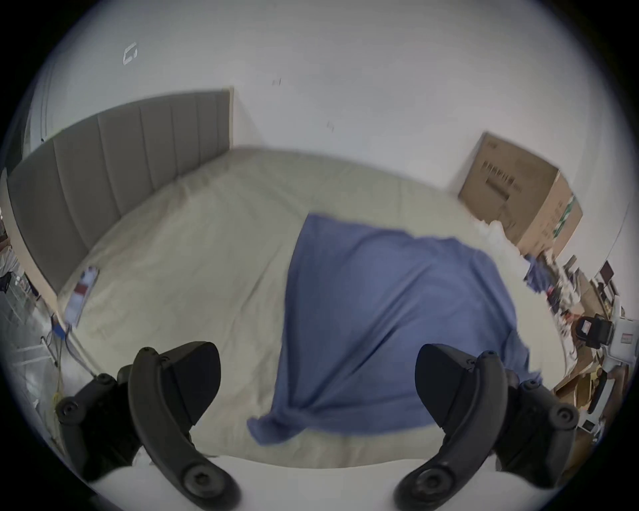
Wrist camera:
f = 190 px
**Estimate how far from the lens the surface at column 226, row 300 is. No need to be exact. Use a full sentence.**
Seen from the camera, the surface at column 226, row 300 lies at a depth of 27 centimetres.

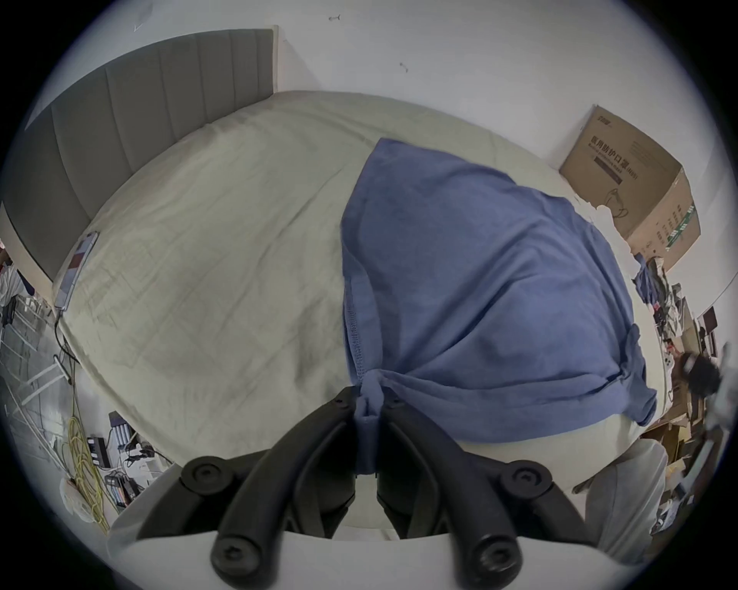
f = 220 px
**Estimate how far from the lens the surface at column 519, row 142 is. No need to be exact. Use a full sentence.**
Seen from the camera, the surface at column 519, row 142 lies at a depth of 72 centimetres.

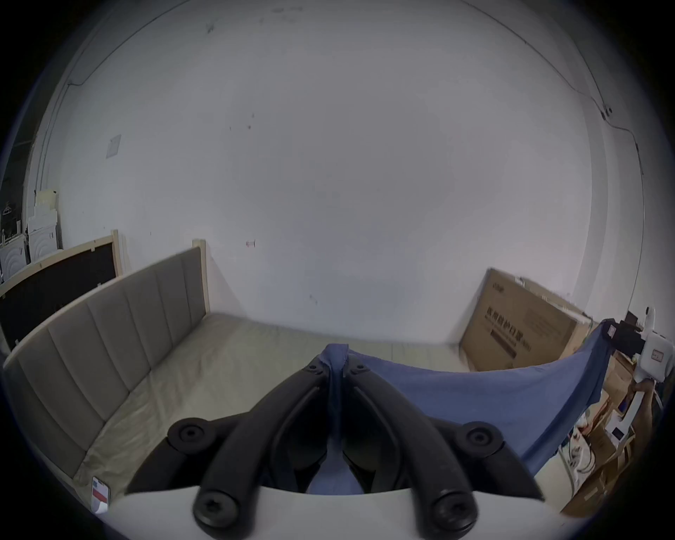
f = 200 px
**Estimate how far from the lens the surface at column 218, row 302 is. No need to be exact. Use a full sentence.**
Seen from the camera, the surface at column 218, row 302 lies at a depth of 97 centimetres.

